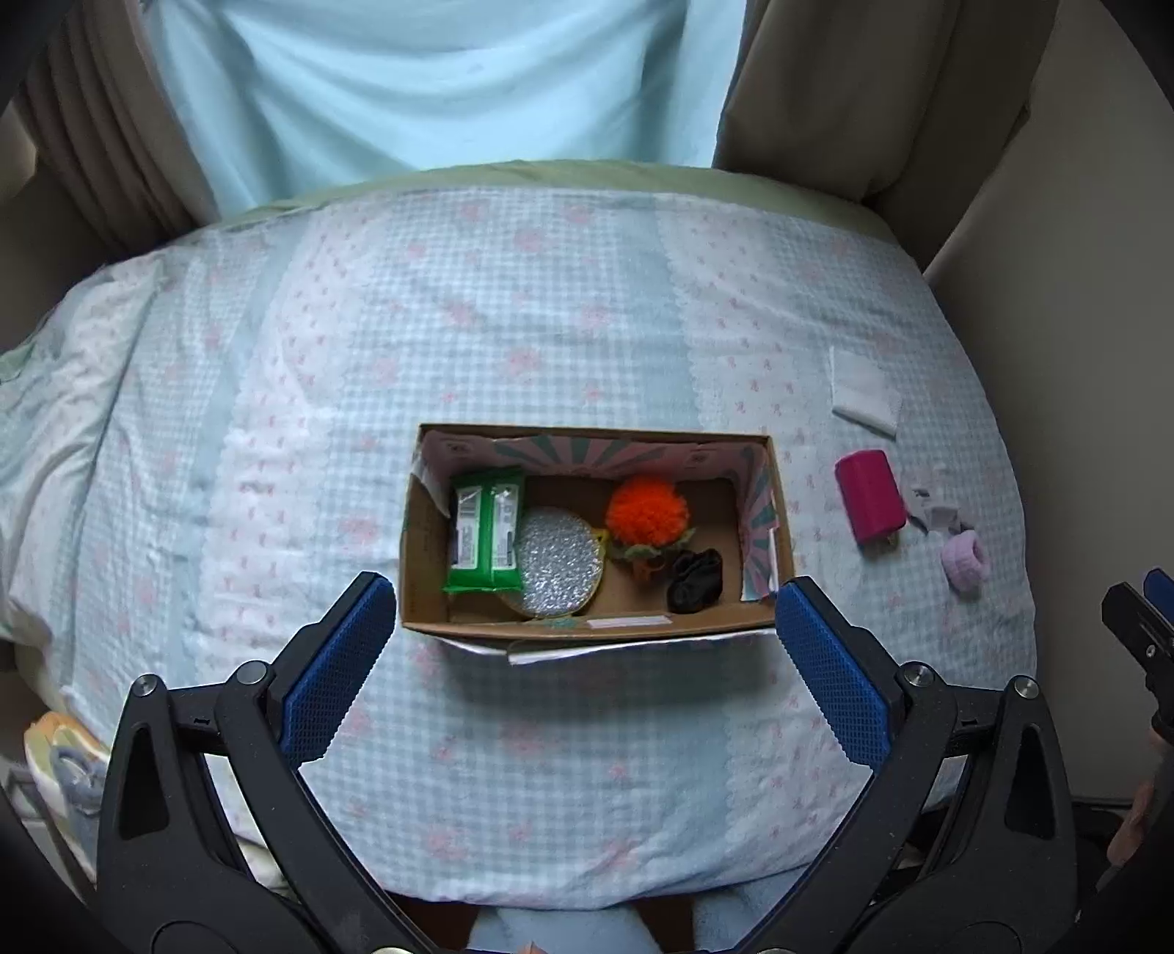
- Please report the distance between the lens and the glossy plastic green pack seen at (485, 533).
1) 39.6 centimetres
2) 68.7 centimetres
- 1
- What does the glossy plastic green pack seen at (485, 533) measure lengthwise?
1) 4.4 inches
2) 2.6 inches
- 1
